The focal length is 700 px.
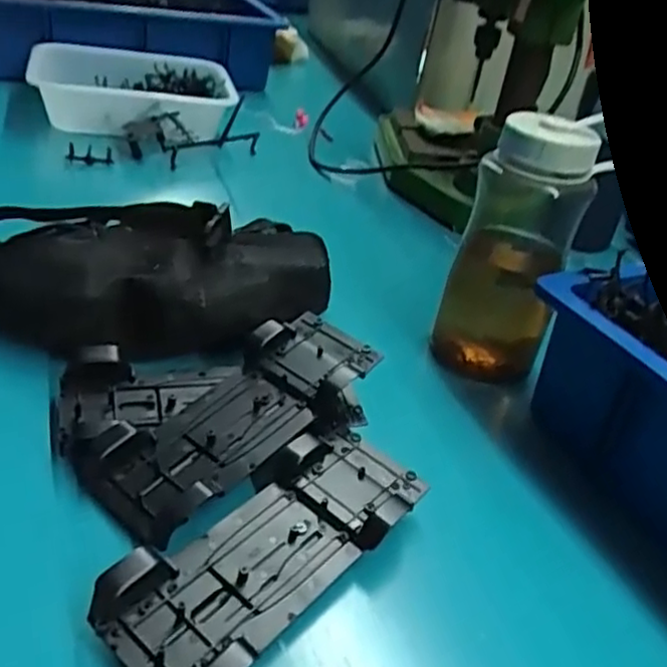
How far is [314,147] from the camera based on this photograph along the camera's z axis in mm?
995

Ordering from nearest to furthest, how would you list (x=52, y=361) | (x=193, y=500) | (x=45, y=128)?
(x=193, y=500) < (x=52, y=361) < (x=45, y=128)

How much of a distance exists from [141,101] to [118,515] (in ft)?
2.03

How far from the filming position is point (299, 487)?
1.359 ft

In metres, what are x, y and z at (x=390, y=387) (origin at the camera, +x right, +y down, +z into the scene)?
(0.048, 0.046, 0.598)

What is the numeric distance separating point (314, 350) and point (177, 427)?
0.11 metres

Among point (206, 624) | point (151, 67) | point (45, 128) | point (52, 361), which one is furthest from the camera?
point (151, 67)

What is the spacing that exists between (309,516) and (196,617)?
88 millimetres

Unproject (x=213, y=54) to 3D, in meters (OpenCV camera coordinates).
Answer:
(-0.186, -0.433, 1.085)

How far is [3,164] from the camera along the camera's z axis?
87.5 cm

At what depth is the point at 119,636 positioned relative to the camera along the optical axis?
32.7cm

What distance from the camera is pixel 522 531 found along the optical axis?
0.48 m

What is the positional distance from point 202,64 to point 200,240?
1.891ft

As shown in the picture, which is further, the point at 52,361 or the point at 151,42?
the point at 151,42

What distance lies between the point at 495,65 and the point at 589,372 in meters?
0.57

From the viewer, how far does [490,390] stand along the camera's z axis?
22.71 inches

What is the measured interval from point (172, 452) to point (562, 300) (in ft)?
0.92

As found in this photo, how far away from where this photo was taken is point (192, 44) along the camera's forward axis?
3.388 feet

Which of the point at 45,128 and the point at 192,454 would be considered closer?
the point at 192,454

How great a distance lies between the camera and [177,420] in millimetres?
443

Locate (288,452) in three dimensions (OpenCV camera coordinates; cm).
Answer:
(-2.7, 7.2, 42.2)

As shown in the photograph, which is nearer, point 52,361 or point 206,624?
point 206,624

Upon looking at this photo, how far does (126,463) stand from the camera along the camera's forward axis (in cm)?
41.6
